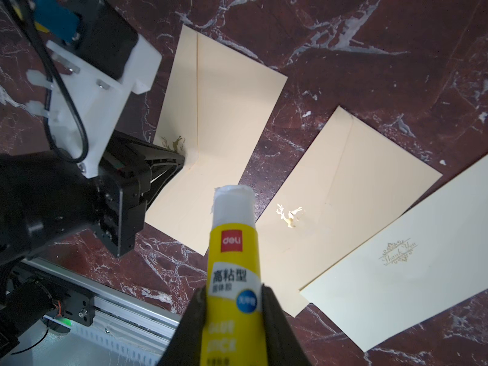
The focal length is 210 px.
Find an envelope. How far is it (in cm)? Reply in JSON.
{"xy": [356, 181], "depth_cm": 20.3}
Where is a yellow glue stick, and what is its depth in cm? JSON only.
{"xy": [234, 332], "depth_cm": 7.0}
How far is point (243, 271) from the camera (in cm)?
8.5
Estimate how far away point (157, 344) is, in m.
0.347
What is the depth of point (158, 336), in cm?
34.6
